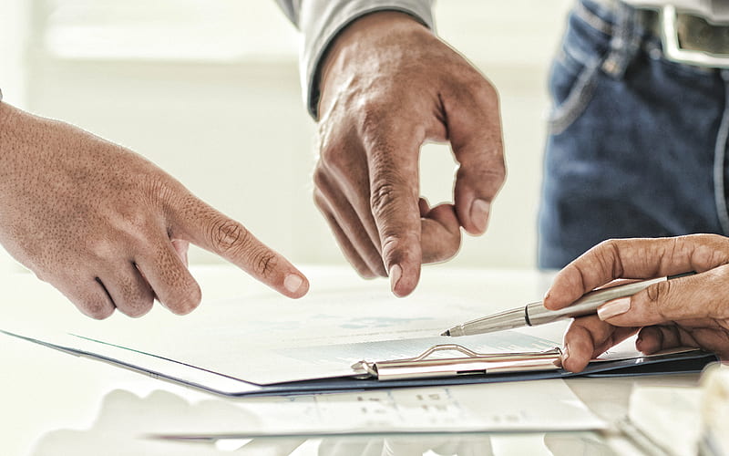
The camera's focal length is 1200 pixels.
What distance is the metal clipboard clip from the camera at? -> Roughly 58.7 centimeters.
What distance is the silver pen @ (547,315) from the camera at? -> Roughly 63.4 centimeters.
What distance is pixel (284,388) from the camera at? -> Roughly 56.2 centimeters.
